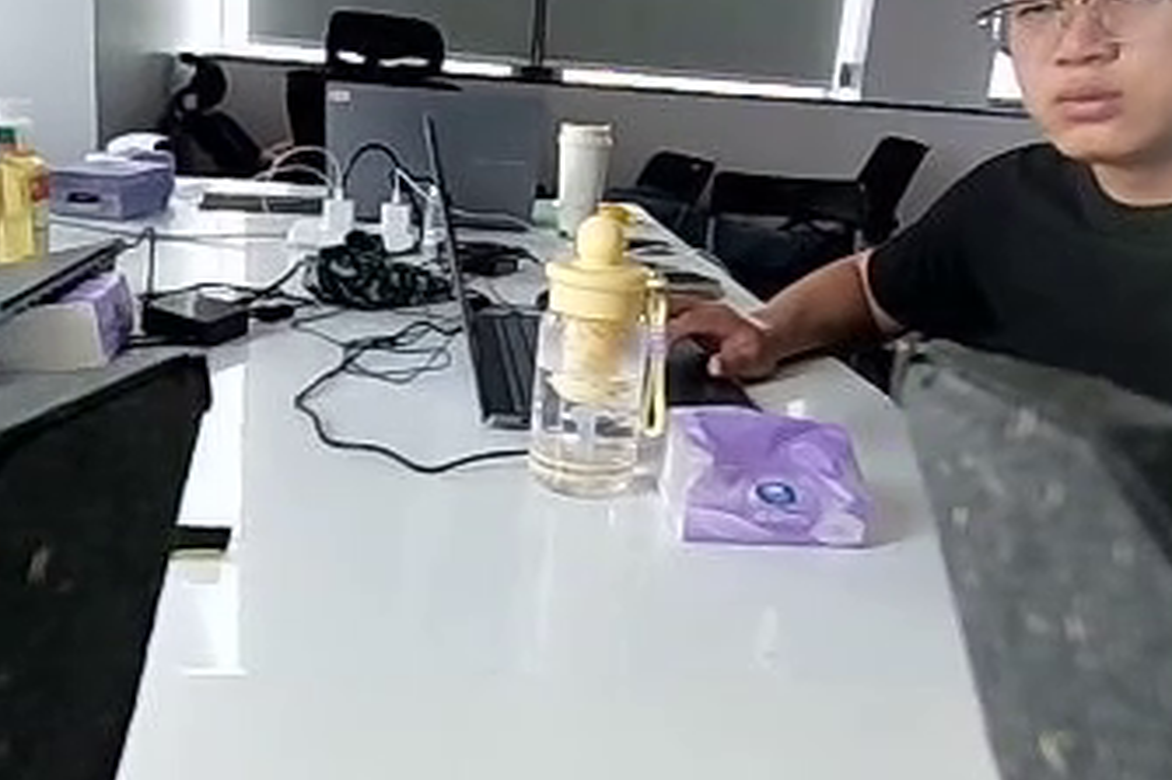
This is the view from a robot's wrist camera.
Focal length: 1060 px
How long does the tissue box seen at <753, 480> measure from end to end? 12.7 cm
Would you say the tissue box seen at <753, 480> is wider than 20 cm? no
check: width of the bottle seen at <596, 393> < 14 cm? yes
What's your best estimate of how long the bottle seen at <596, 393> is? 18.8 cm
